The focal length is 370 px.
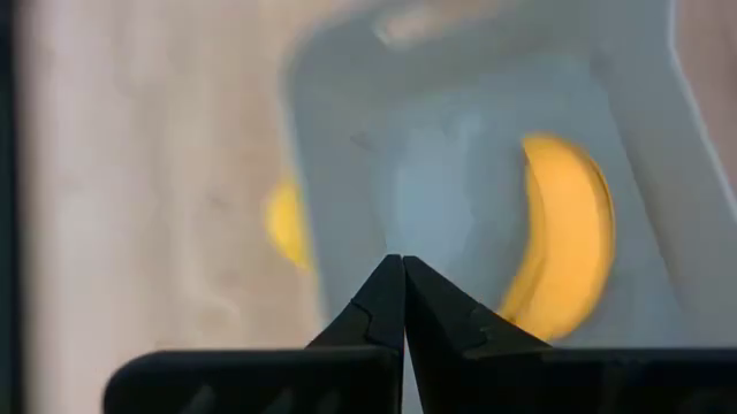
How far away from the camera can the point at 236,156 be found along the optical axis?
0.826 feet

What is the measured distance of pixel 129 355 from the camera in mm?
269

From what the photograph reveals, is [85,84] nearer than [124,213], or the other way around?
[124,213]

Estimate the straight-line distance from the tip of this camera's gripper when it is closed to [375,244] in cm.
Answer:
10.3

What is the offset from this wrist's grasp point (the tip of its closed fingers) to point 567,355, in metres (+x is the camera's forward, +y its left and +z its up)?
(-0.074, -0.009, 0.005)

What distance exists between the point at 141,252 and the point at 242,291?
0.095 meters

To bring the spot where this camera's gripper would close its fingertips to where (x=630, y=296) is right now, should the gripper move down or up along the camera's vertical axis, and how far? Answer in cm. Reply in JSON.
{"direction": "down", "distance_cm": 2.0}

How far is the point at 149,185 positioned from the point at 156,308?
0.090m

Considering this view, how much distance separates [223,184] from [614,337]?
24.1cm

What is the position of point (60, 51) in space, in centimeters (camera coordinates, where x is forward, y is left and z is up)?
(32.5, 27.4, 14.1)

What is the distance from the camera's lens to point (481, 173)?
19.5 cm

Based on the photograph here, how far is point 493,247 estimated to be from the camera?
191mm

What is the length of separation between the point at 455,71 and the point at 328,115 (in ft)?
0.260

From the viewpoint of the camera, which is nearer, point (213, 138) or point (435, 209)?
point (435, 209)

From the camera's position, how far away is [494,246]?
0.626 ft

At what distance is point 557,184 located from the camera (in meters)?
0.156

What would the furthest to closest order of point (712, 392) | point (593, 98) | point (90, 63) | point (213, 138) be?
point (90, 63) > point (213, 138) > point (593, 98) > point (712, 392)

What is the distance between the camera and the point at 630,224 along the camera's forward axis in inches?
6.74

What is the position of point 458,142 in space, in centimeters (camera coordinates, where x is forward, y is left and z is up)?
(20.0, -4.7, 3.7)

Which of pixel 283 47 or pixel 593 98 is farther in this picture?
pixel 283 47

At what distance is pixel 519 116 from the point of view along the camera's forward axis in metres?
0.189

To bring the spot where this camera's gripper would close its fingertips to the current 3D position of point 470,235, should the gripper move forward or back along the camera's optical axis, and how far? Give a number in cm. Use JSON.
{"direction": "forward", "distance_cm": 8.6}

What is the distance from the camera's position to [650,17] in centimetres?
16.8

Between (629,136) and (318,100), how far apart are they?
0.169 m

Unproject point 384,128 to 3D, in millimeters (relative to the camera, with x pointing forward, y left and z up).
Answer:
(217, -7, 48)

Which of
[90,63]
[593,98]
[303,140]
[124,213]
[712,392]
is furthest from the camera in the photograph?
[90,63]

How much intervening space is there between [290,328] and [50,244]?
0.780 ft
